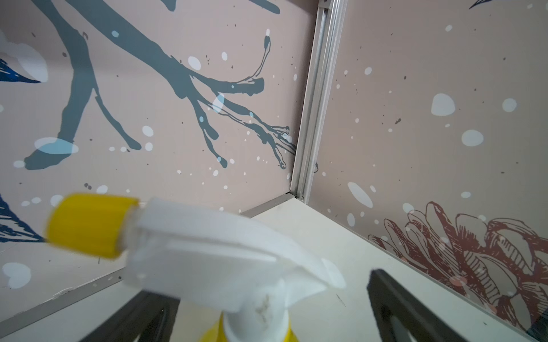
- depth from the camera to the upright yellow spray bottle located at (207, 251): 50 mm.
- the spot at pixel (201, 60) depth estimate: 288 mm.
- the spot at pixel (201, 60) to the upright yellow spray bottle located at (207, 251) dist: 308 mm.
